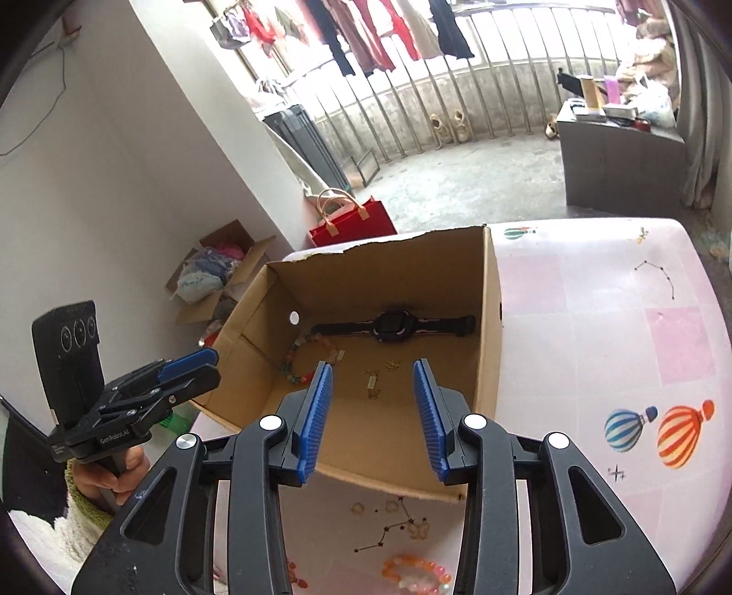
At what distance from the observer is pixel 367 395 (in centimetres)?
29.6

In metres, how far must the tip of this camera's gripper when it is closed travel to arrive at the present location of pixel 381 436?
0.16

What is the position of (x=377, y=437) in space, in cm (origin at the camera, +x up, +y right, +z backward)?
(-13.6, 0.3, -25.7)

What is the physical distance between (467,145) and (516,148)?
0.39 meters

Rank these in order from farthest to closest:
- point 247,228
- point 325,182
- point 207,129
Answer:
point 325,182 > point 247,228 > point 207,129

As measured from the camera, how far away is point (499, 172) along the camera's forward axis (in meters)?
1.36

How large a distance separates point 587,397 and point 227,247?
4.267 ft

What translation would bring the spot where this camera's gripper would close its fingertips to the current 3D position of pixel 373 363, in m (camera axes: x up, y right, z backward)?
(-0.036, -0.001, -0.192)

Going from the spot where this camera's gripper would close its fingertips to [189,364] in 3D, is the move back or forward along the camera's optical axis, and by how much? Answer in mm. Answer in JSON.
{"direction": "forward", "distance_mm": 55}

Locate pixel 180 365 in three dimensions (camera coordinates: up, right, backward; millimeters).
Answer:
(-51, -153, -181)

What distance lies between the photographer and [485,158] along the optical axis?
1.52 meters

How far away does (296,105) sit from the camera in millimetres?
1261

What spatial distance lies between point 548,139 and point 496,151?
40.5 centimetres

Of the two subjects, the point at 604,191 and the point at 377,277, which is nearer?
the point at 377,277

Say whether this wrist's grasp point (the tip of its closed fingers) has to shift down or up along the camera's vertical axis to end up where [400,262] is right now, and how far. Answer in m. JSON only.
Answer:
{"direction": "up", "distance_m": 0.077}

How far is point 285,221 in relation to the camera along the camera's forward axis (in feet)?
3.62

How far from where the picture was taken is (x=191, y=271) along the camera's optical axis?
1004mm

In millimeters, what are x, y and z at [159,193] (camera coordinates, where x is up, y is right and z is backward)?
(513, -1027, -984)

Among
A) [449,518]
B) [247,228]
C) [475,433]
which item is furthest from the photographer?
[247,228]

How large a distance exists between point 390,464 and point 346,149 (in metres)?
2.31

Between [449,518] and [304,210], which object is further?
[304,210]

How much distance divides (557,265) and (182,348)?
143.2cm

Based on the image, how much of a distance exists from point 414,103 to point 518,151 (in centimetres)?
80.8

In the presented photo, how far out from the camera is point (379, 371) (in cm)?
31.0

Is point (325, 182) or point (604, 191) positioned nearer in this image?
point (604, 191)

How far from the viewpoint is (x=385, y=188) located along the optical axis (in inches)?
69.66

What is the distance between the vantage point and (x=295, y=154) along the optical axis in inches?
46.85
